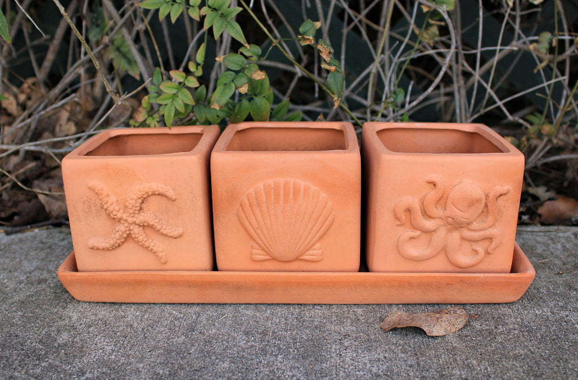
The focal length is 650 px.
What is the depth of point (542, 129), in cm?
60.5
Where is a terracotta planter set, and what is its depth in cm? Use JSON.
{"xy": [297, 215], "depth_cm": 43.7}
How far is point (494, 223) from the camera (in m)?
0.44
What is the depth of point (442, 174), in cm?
42.8
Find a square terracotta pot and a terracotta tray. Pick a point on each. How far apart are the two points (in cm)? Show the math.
Square terracotta pot: pixel (439, 197), depth ≈ 43.2 cm
Terracotta tray: pixel (297, 285), depth ≈ 45.1 cm
Difference in the image plane ≈ 11.3 cm
Depth difference = 45.1 − 43.2 = 1.9 cm
Total distance = √(difference in the image plane² + depth difference²) = √(11.3² + 1.9²) = 11.5 cm
